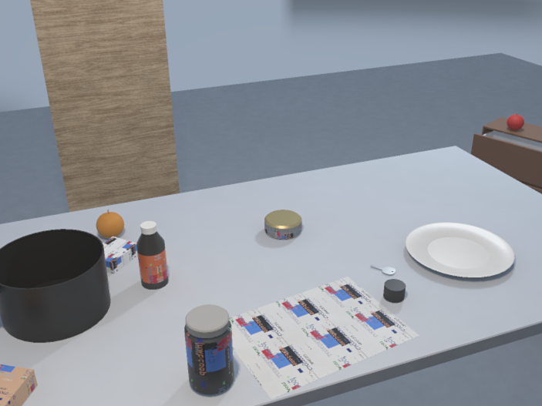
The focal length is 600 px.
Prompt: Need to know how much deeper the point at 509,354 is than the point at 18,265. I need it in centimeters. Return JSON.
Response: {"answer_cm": 121.4}

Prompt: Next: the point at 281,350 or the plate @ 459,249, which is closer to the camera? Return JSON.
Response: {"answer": "point at 281,350"}

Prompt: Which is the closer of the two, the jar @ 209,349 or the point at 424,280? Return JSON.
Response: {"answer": "jar @ 209,349"}

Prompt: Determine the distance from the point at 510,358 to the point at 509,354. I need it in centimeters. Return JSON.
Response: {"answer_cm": 2.2}

